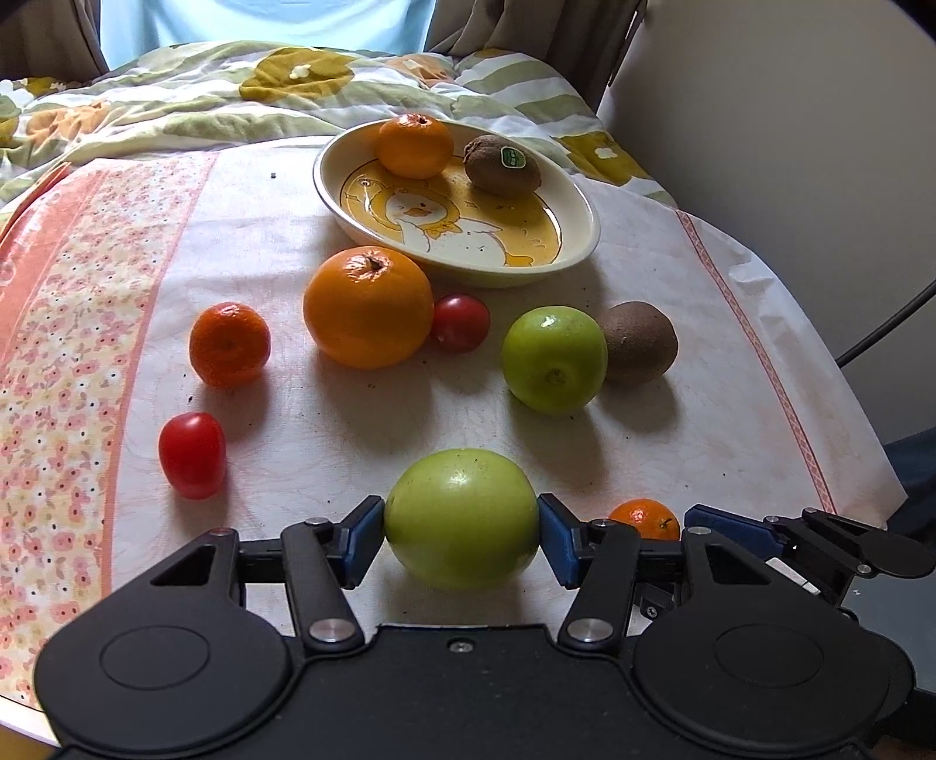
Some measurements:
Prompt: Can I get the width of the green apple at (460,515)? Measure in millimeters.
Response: Approximately 48 millimeters.

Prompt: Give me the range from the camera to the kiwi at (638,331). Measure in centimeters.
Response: That's 22.6 centimeters.

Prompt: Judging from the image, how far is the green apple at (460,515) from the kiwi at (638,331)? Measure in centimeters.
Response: 16.0 centimeters or so.

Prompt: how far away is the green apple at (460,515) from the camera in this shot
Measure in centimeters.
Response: About 12.3 centimeters from the camera.

